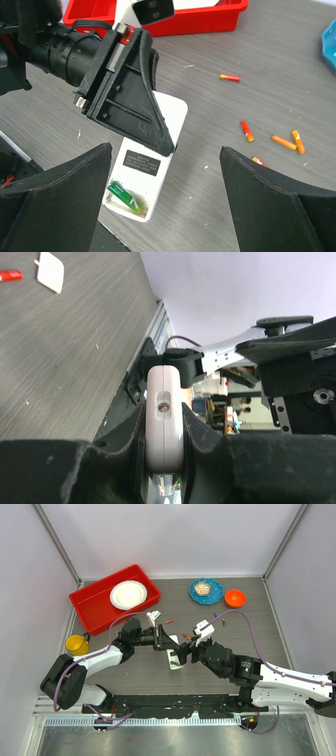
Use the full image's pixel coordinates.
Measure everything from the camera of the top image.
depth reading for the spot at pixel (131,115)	20.2 cm
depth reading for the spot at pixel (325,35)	44.0 cm
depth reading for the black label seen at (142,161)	20.8 cm
